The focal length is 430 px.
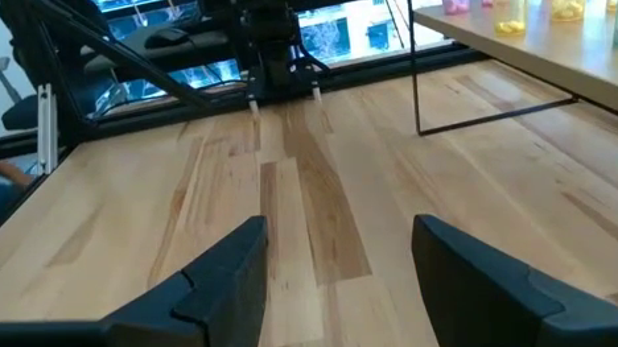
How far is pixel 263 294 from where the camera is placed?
9.8 cm

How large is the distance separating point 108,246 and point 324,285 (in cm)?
23.1

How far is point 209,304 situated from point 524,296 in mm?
48

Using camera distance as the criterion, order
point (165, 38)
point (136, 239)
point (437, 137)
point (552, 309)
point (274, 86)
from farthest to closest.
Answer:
point (165, 38)
point (274, 86)
point (437, 137)
point (136, 239)
point (552, 309)

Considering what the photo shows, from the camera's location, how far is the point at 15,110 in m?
2.34

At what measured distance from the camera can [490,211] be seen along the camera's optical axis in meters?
0.37

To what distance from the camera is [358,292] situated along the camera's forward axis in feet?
1.03

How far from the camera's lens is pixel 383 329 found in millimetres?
282

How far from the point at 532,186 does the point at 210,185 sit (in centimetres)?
33.6

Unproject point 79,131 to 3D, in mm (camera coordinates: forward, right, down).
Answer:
(703, -380, -70)

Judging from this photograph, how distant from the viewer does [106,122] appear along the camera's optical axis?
0.74 metres

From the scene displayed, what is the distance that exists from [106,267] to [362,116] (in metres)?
0.37

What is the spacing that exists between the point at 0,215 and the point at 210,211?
0.952ft

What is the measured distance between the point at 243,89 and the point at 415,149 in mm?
364

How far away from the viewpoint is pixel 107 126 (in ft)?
2.34

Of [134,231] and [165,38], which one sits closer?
[134,231]

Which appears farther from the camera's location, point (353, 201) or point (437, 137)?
point (437, 137)

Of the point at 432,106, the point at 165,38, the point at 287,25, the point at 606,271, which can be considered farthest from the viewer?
the point at 165,38

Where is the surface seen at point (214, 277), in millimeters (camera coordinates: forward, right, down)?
(73, -16, 17)

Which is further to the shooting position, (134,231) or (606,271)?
(134,231)

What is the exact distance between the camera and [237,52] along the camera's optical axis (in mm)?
709

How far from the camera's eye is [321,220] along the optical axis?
0.40 meters

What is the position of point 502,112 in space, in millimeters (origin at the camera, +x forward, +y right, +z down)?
(532, 241, -76)
